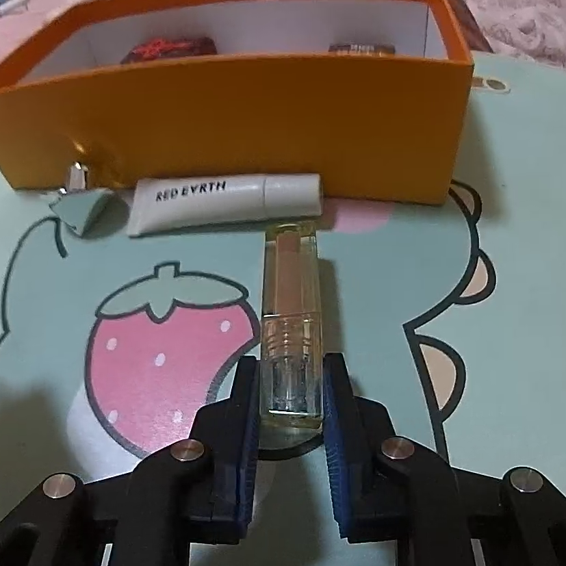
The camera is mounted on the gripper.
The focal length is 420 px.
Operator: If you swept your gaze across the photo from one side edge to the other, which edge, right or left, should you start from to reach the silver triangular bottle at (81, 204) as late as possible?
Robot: Right
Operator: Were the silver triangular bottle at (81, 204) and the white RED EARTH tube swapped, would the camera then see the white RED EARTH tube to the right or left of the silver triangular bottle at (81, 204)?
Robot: Left
